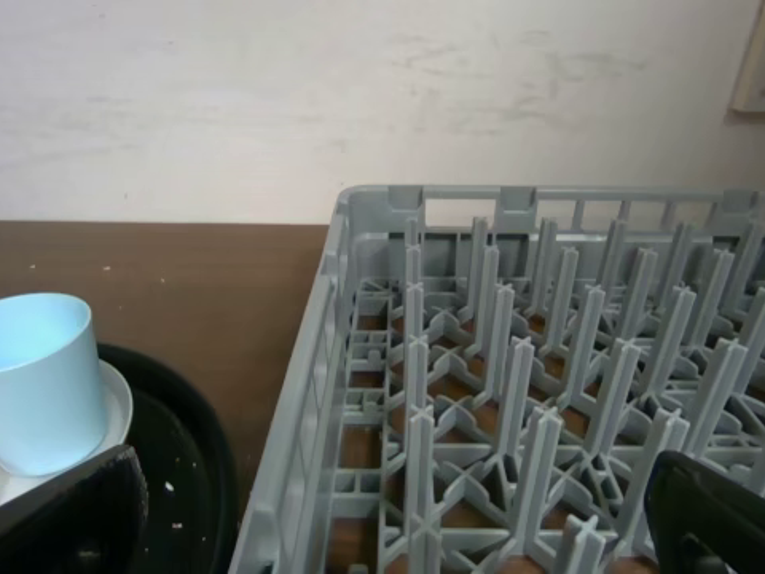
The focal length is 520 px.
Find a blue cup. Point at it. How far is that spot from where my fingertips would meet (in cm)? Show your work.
Where the fingertips would meet: at (386, 475), depth ≈ 9.5 cm
Blue cup: at (50, 401), depth ≈ 26.4 cm
Forward = object depth - fingertip depth = 26.4 - 9.5 = 16.9 cm
Right of the fingertips ≈ -17.4 cm
Down from the fingertips ≈ 2.5 cm
Total distance = √(forward² + right² + down²) = √(16.9² + (-17.4)² + 2.5²) = 24.4 cm
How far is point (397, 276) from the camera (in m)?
0.470
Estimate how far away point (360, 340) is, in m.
0.399
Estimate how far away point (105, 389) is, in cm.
31.0
